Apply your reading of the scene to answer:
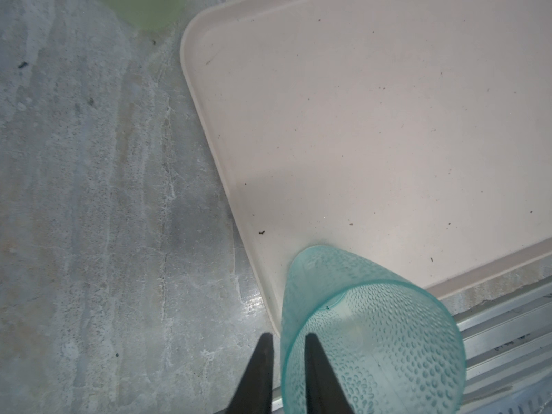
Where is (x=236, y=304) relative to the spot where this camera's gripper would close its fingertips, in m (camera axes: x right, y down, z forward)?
(-0.040, 0.029, 0.118)

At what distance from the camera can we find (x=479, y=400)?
0.216m

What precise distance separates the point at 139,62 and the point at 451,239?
0.995 feet

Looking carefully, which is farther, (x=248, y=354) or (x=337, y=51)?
(x=248, y=354)

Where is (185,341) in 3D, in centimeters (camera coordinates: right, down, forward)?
(-8.0, 11.2, 21.3)

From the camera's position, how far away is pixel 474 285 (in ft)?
0.693

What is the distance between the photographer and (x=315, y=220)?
0.666ft

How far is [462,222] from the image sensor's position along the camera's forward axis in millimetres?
204

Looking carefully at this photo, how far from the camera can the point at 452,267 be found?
0.207 m

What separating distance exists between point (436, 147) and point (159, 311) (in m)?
0.280

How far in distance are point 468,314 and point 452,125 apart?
6.69 inches

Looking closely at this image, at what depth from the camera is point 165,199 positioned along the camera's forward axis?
0.204 m

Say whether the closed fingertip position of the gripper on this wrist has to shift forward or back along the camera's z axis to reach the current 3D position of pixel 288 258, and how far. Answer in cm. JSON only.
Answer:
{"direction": "forward", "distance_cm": 11.2}

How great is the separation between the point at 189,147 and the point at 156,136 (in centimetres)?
2.7

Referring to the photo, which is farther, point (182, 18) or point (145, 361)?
point (145, 361)

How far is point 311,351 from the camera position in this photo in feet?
0.261

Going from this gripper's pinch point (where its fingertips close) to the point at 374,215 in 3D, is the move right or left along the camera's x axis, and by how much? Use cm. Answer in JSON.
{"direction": "right", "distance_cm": 8.3}

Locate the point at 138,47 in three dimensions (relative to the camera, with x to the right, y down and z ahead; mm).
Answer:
(-108, -118, 195)

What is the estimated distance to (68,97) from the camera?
19.8 cm

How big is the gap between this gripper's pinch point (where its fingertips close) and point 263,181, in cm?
13.0

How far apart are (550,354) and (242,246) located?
1.076 ft

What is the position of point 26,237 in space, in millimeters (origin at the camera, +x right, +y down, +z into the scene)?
(-203, 23, 205)

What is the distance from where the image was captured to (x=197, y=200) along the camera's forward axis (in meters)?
0.204

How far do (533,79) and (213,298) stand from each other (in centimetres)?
34.1
